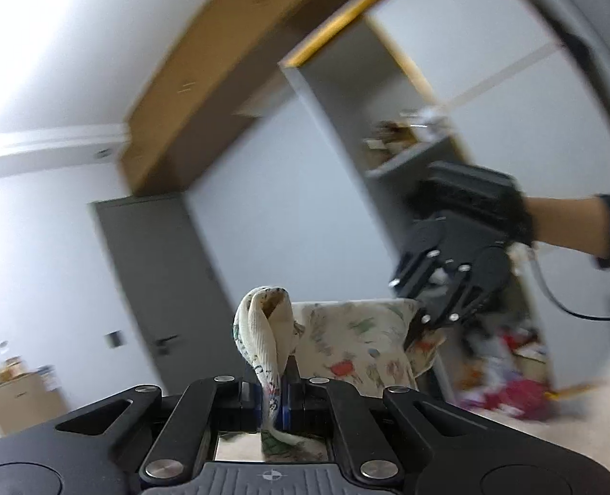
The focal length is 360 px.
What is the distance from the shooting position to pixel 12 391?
114.0 centimetres

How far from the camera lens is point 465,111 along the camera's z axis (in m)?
1.220

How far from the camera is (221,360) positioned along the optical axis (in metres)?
2.512

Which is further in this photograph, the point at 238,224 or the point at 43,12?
the point at 238,224

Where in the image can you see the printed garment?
[356, 342]

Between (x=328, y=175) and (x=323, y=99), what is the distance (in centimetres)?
57.9

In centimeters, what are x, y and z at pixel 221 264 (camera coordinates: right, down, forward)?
(-65.4, 13.2, 280.2)

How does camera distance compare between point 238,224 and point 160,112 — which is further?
point 238,224

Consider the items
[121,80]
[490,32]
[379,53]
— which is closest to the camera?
[490,32]

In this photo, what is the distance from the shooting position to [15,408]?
1119mm

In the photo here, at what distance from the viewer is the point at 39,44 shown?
52.69 inches

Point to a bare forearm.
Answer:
[573,222]

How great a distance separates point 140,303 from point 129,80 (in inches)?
60.10

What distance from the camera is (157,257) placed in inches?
98.28

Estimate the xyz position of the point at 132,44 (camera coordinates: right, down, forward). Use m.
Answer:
(-0.997, -1.258, 1.773)

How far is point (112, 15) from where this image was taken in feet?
4.827

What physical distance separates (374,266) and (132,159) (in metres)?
1.870

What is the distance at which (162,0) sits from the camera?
1555 millimetres

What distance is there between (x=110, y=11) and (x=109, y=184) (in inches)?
54.32
